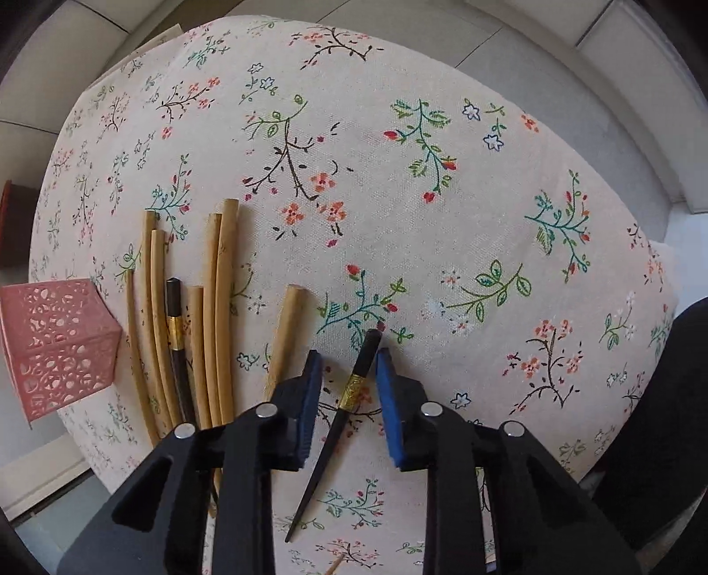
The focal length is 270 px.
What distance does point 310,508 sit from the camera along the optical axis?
0.455 feet

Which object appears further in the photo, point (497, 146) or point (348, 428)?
point (348, 428)

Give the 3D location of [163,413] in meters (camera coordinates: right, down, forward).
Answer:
(-0.129, 0.084, 0.144)

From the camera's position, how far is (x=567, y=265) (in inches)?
4.06

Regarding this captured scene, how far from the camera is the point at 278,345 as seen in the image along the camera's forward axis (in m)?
0.126

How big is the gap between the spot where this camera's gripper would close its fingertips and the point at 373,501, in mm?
93

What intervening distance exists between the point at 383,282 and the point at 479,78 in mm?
124

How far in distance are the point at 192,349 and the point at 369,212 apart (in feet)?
0.394

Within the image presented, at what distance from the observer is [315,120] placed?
114 millimetres

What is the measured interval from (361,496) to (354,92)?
0.225 m

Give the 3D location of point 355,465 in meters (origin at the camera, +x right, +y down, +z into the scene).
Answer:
(0.003, 0.097, 0.130)

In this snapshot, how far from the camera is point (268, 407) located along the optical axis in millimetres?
79

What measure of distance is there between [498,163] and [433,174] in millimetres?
34

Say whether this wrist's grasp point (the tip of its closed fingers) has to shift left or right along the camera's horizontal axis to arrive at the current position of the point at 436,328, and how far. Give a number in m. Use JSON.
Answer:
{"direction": "right", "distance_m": 0.038}

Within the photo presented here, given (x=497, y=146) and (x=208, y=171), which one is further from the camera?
(x=208, y=171)

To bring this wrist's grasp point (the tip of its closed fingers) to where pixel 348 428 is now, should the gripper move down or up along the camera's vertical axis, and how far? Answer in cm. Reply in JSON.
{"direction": "down", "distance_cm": 3.4}

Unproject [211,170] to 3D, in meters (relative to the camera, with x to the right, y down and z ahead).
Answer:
(-0.075, -0.066, 0.125)

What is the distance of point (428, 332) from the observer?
0.118m

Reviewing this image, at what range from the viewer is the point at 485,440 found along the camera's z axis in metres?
0.067

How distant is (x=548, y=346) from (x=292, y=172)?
15.3 centimetres

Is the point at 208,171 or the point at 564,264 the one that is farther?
the point at 208,171

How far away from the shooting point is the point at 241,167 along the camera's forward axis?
12.2 centimetres

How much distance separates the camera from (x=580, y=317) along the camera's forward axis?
0.104 metres

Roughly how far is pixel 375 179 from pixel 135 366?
19.5cm

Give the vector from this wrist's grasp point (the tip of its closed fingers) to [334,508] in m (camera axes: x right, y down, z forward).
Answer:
(-0.011, 0.104, 0.007)
